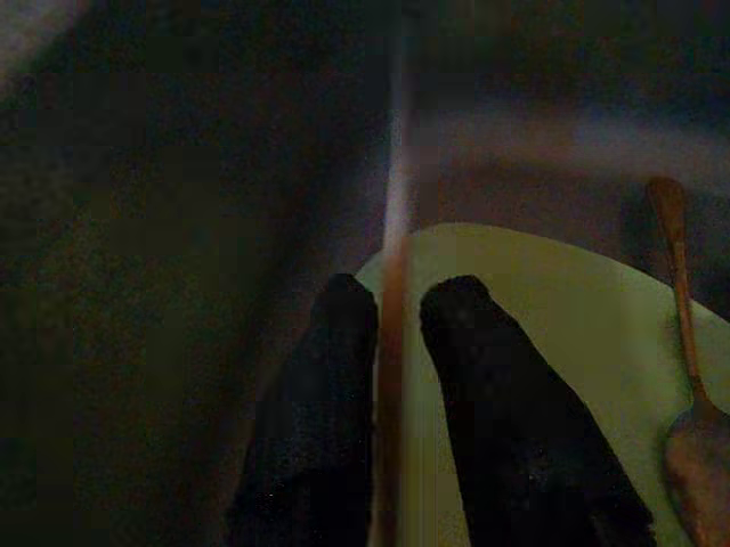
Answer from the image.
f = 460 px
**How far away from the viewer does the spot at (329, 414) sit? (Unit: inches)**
~2.5 inches

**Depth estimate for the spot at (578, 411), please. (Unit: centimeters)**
~6.4 centimeters

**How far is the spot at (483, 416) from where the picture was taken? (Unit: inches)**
~2.6 inches

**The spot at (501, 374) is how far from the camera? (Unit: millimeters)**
~69 millimeters

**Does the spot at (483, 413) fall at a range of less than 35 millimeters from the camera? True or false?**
false

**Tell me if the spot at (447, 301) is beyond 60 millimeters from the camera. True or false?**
true

